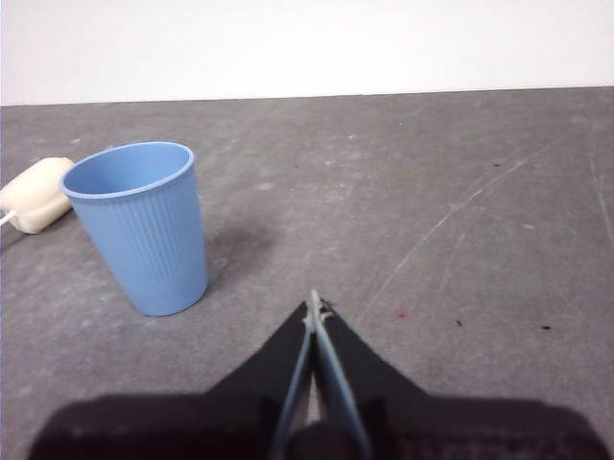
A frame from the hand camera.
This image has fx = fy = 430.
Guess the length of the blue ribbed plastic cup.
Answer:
About 125 millimeters
